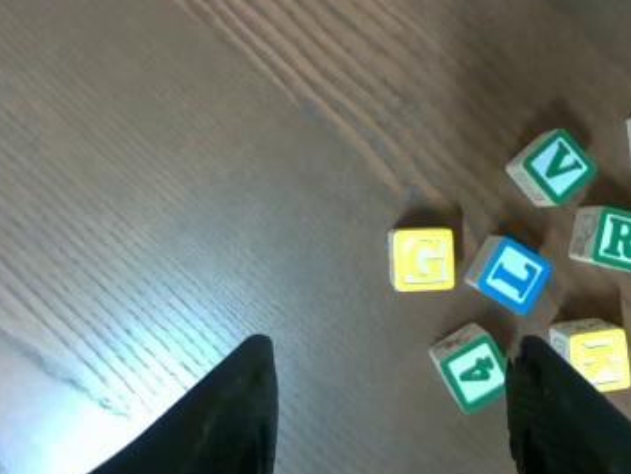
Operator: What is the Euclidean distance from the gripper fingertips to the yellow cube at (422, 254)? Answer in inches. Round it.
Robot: 8 inches
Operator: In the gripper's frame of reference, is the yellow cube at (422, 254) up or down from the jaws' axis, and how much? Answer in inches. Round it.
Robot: down 4 inches
